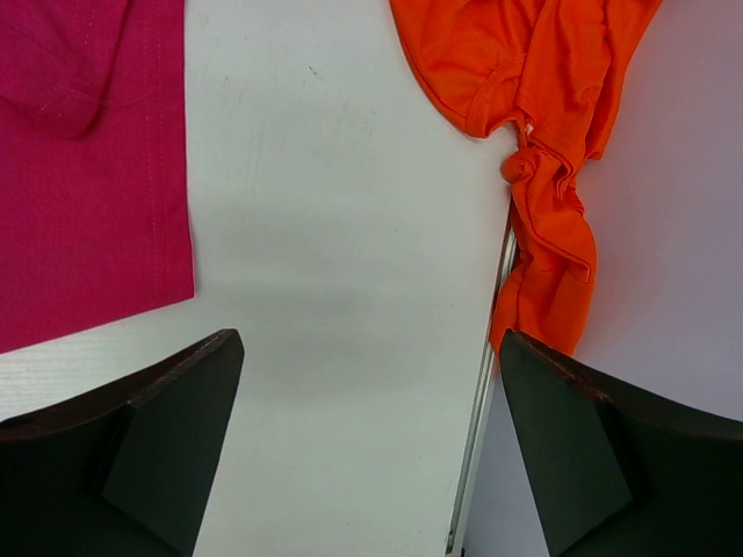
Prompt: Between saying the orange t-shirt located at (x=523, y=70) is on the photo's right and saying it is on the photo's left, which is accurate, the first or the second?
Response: the first

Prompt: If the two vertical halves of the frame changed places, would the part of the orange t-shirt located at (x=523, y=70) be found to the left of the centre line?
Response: yes

